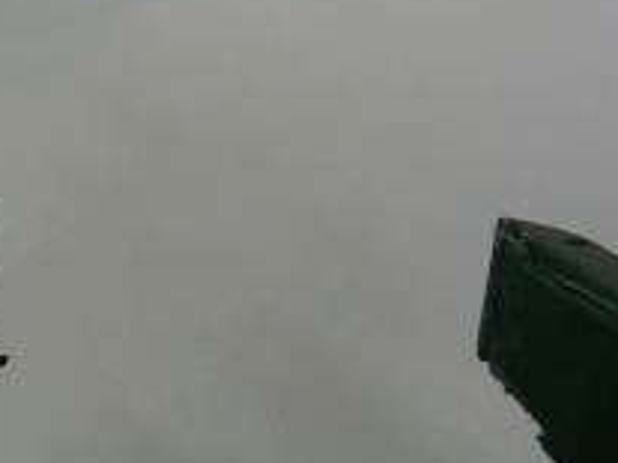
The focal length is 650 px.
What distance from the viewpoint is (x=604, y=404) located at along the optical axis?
79mm

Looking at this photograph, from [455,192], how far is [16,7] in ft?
0.599

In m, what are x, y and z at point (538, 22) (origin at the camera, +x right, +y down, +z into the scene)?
(0.094, -0.088, 0.292)

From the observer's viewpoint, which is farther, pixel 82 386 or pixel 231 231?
pixel 231 231

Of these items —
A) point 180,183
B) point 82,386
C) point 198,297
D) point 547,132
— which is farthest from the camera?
point 547,132

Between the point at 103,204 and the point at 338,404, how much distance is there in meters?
0.094

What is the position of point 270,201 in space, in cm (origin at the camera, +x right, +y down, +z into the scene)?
(-1.3, -1.0, 21.5)

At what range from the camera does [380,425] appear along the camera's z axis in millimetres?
183

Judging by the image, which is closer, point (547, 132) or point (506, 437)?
point (506, 437)

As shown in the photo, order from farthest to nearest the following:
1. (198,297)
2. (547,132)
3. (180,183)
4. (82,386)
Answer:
(547,132)
(180,183)
(198,297)
(82,386)

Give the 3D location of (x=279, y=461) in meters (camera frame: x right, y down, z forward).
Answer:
(-0.008, 0.060, 0.172)

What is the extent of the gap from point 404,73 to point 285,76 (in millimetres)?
47

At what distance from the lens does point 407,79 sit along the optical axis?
0.849 ft

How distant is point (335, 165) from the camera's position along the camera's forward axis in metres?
0.229

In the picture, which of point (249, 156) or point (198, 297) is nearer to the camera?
point (198, 297)

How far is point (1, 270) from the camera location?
182 mm

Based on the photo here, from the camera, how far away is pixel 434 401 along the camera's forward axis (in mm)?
190

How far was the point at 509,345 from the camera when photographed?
9.3 cm

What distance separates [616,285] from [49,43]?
21.9 centimetres

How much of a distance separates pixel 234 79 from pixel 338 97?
39 mm

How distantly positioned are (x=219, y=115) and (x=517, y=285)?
0.160 meters

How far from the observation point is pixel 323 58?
258mm

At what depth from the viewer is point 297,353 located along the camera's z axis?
0.619 feet
